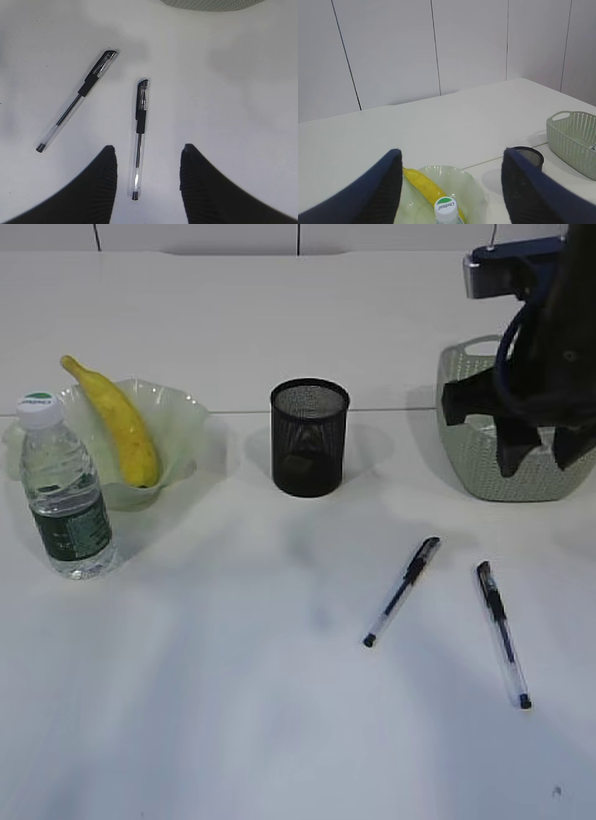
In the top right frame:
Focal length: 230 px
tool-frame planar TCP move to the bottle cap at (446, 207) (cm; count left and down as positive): [+0.5, +17.4]
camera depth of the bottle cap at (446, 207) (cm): 31.8
